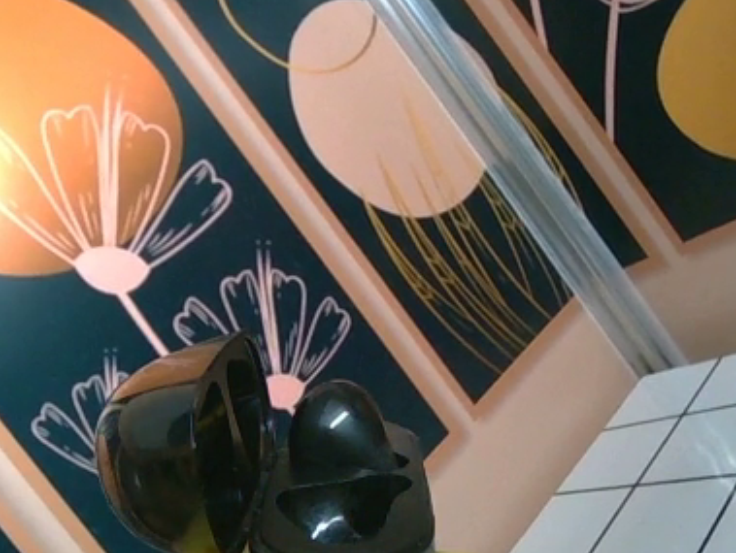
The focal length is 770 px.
The nearer to the camera, of the surface at (160, 82) and the surface at (729, 505), is the surface at (729, 505).
The distance from the camera to the surface at (641, 293) is 86.9 centimetres.
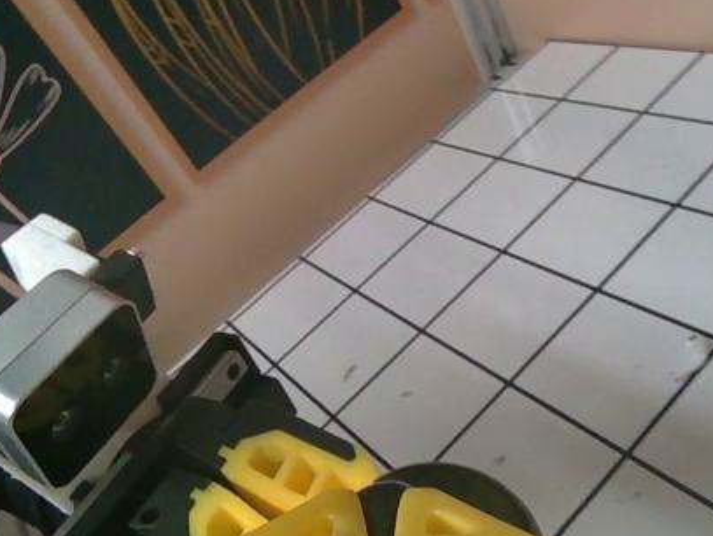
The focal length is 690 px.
The nearer to the camera, of the surface at (465, 190) and the surface at (670, 515), is the surface at (670, 515).
The distance from the camera to the surface at (288, 419) is 20.9 centimetres.
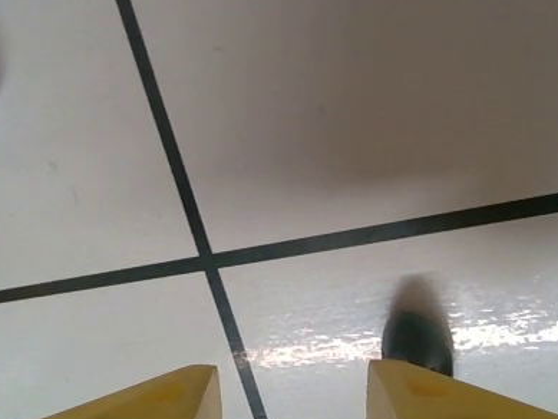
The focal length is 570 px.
The distance from the camera to the surface at (217, 68) is 12.4 centimetres.
